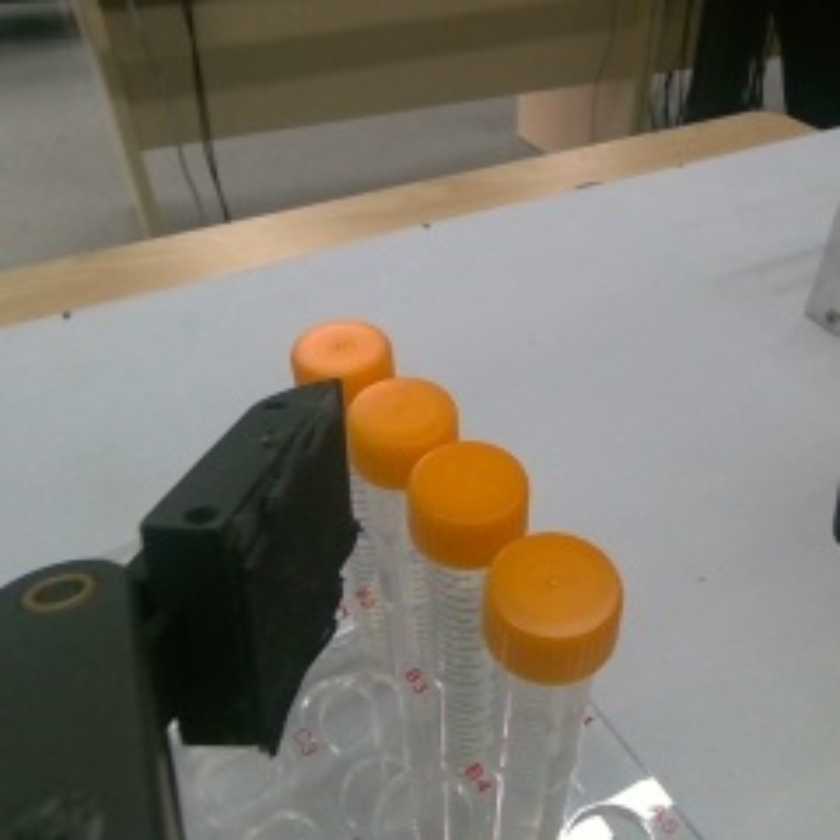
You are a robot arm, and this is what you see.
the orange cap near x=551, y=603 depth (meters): 0.11
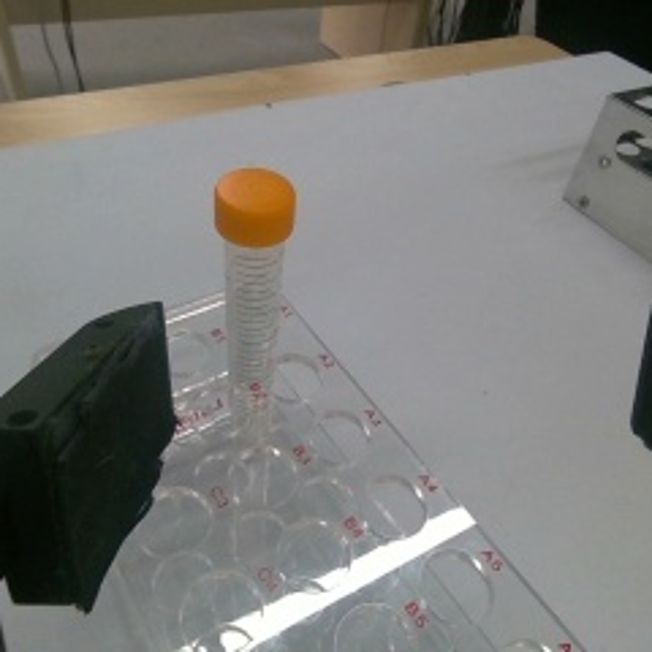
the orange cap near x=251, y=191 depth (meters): 0.15
